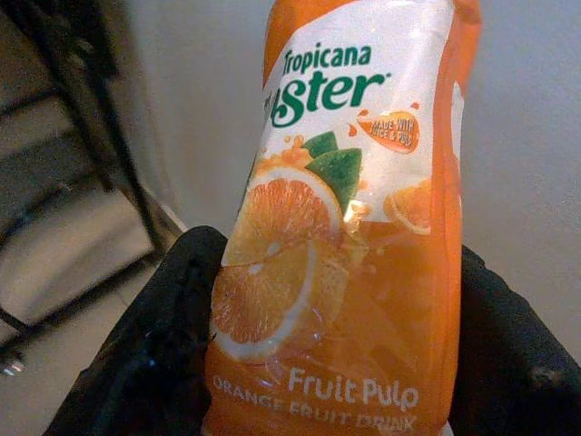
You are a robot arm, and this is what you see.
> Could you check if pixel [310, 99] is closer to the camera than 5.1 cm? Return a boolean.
False
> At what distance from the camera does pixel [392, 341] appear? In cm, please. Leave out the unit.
6.2
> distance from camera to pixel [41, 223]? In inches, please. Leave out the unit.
32.5
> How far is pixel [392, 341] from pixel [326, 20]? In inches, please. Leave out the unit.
2.6
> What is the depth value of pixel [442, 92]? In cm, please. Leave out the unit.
7.3
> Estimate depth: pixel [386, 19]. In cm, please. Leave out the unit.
7.7
